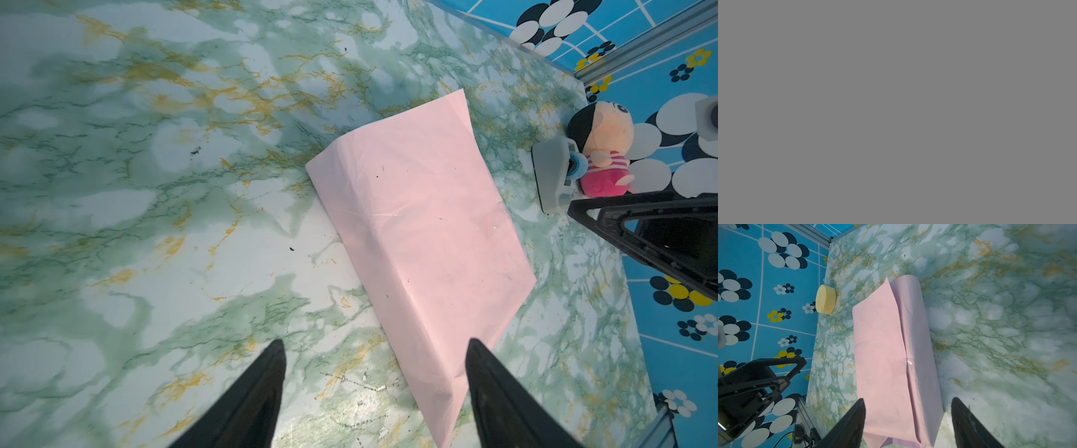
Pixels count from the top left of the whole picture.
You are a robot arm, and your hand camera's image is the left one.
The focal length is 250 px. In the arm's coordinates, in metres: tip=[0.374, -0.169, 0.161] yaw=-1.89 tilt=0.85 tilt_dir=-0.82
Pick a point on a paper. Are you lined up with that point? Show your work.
Paper: at (420, 240)
Going straight down, the gripper lands at: (291, 310)
Offset right in the image ~ 0.080 m
Offset up in the image ~ 0.053 m
Image right, in the arm's axes = (cos(yaw), sin(yaw)) = (cos(-1.89), sin(-1.89)) = (-0.314, -0.949)
Image up, in the arm's axes = (-sin(yaw), cos(yaw)) = (0.949, -0.314)
Move = offset right * image right + offset up * image up = 0.080 * (-0.314, -0.949) + 0.053 * (0.949, -0.314) = (0.025, -0.093) m
Goal = tip + move = (0.374, -0.169) + (0.025, -0.093) = (0.399, -0.262) m
Length of the move = sqrt(0.025**2 + (-0.093)**2) = 0.096 m
Lined up (within 0.02 m)? 0.096 >= 0.02, so no
